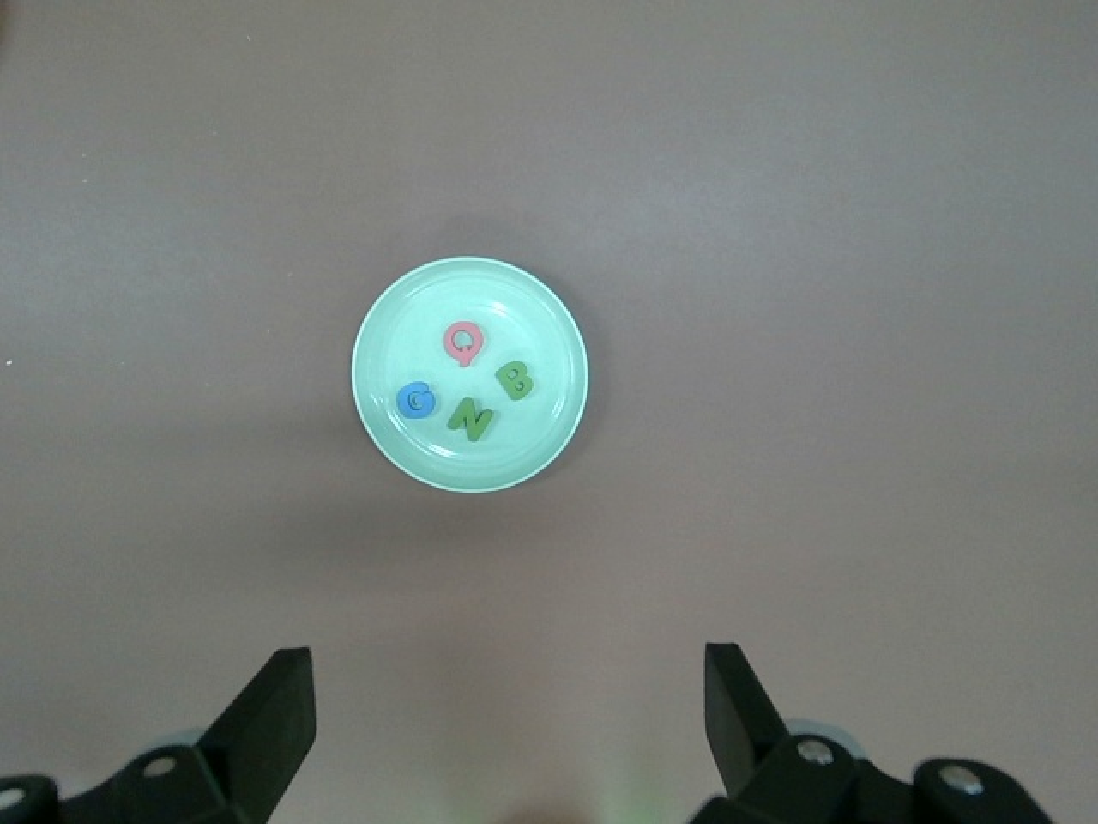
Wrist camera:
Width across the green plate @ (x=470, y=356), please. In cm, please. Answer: Around 19.8 centimeters across.
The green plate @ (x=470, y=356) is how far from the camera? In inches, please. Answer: The camera is 22.6 inches from the green plate @ (x=470, y=356).
